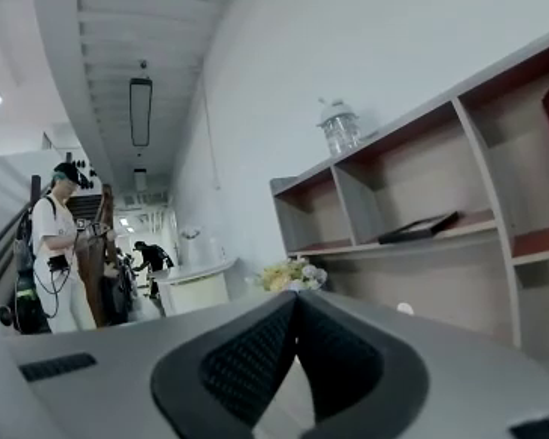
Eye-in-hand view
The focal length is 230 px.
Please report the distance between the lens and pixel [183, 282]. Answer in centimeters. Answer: 111.4 centimeters.
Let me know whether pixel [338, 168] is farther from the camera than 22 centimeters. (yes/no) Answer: Yes.
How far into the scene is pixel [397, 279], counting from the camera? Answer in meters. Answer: 0.561 meters.
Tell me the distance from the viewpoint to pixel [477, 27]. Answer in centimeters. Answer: 25.3 centimeters.
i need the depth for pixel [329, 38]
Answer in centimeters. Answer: 58.2 centimeters.
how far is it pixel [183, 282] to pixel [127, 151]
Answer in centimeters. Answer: 318.6 centimeters.
